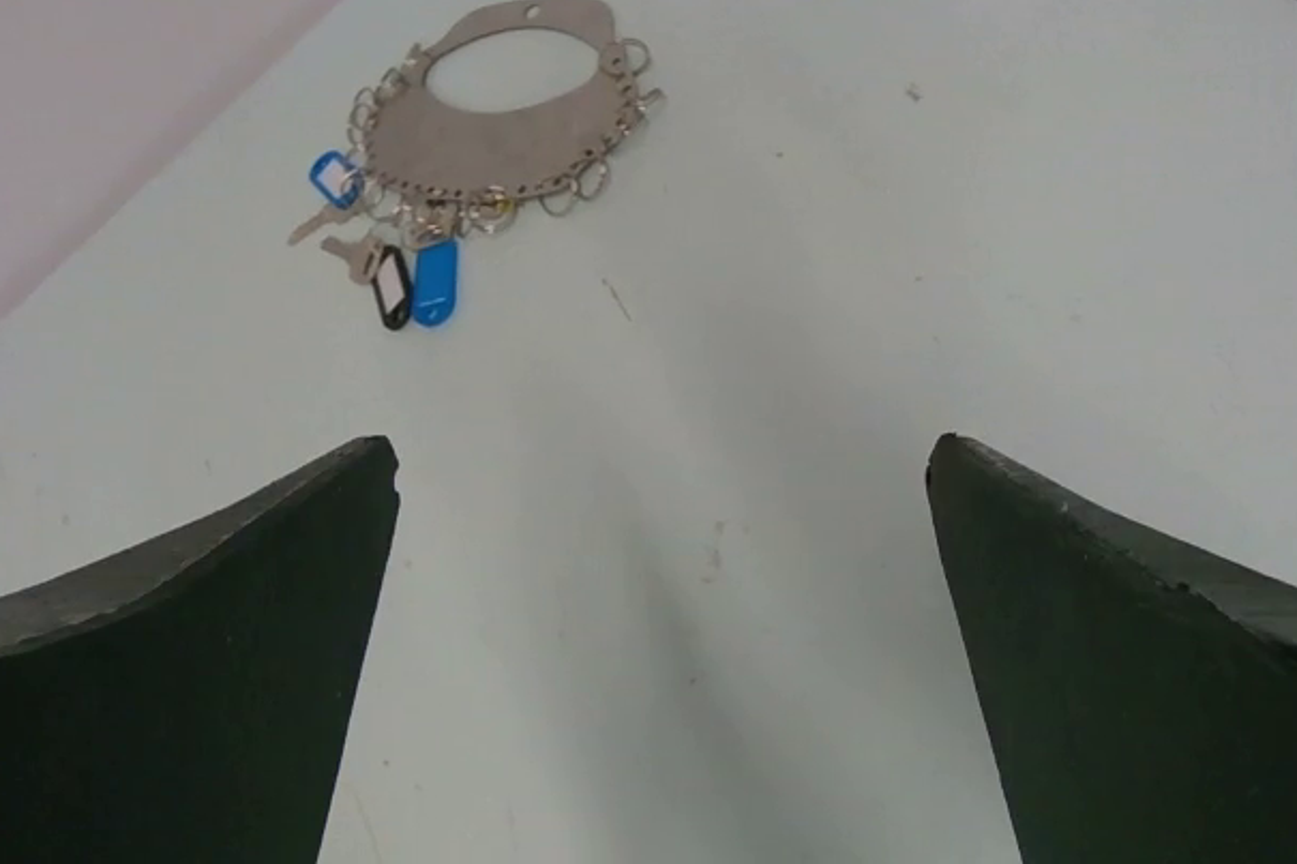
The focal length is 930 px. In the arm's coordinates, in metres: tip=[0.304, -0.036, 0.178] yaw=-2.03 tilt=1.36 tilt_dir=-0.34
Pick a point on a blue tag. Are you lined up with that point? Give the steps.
Blue tag: at (434, 284)
Spot straight below the gripper: (931, 611)
Offset right in the image ≈ -0.206 m
Offset up in the image ≈ 0.164 m
Image right, in the arm's axes = (cos(yaw), sin(yaw)) = (cos(-2.03), sin(-2.03)) = (-0.443, -0.896)
Image up, in the arm's axes = (-sin(yaw), cos(yaw)) = (0.896, -0.443)
Move = offset right · image right + offset up · image up = -0.206 · (-0.443, -0.896) + 0.164 · (0.896, -0.443) = (0.238, 0.112) m
Target = tip + move = (0.304, -0.036) + (0.238, 0.112) = (0.542, 0.076) m
Length of the move = √(0.238² + 0.112²) = 0.263 m
Lined up (within 0.02 m)? 0.263 ≥ 0.02, so no
